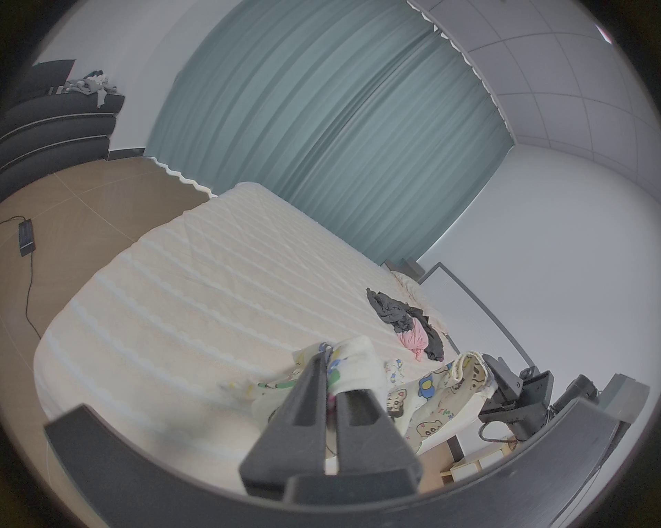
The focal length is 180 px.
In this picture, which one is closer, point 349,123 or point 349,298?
point 349,298

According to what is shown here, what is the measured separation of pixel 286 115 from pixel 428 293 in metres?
2.217

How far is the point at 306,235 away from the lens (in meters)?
1.031

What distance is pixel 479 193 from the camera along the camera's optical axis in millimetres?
1741

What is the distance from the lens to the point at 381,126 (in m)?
1.333

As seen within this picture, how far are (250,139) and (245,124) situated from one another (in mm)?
147

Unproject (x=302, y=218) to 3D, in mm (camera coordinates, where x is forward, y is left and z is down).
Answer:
(1247, 191, -320)

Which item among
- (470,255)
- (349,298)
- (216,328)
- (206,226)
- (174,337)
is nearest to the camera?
(174,337)

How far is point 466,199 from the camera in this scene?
179.7 cm

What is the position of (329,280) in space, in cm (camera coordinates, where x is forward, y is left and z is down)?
(78.4, -0.3, 7.6)

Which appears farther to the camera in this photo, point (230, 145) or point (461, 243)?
point (461, 243)

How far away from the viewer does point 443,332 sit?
1.400m

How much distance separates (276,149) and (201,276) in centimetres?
145.9

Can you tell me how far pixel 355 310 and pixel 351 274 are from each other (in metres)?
0.336

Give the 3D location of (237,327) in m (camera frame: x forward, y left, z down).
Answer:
(0.328, 0.188, 0.131)

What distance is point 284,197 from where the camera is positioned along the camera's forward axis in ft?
5.237

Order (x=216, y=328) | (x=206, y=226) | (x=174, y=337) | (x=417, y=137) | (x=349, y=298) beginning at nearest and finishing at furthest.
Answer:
1. (x=174, y=337)
2. (x=216, y=328)
3. (x=206, y=226)
4. (x=349, y=298)
5. (x=417, y=137)

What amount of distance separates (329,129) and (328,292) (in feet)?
4.693

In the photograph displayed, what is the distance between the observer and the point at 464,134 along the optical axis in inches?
54.03

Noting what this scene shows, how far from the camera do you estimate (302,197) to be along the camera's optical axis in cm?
161.1

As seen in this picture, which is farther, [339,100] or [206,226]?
[339,100]

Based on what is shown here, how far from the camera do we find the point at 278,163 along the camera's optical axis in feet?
4.730

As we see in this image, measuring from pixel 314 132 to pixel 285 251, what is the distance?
1253mm
